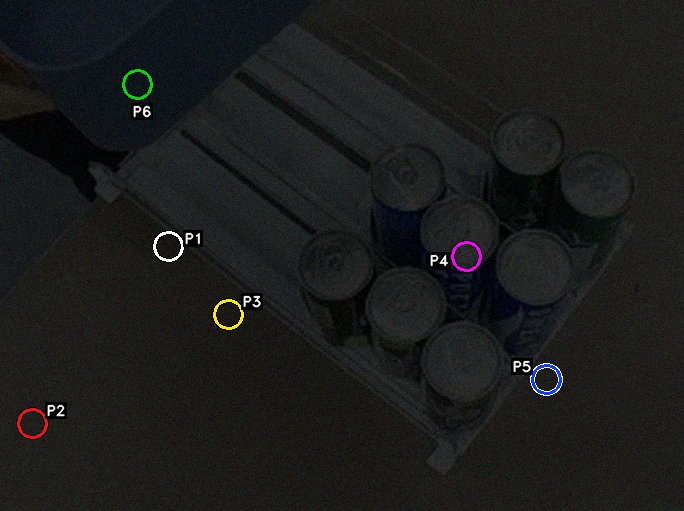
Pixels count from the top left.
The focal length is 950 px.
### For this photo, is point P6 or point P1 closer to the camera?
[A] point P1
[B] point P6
B

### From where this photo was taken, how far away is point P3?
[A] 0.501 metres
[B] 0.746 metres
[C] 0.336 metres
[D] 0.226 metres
B

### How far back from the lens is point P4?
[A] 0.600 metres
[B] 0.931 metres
A

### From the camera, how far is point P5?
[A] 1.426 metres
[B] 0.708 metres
B

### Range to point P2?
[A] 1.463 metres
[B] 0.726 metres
B

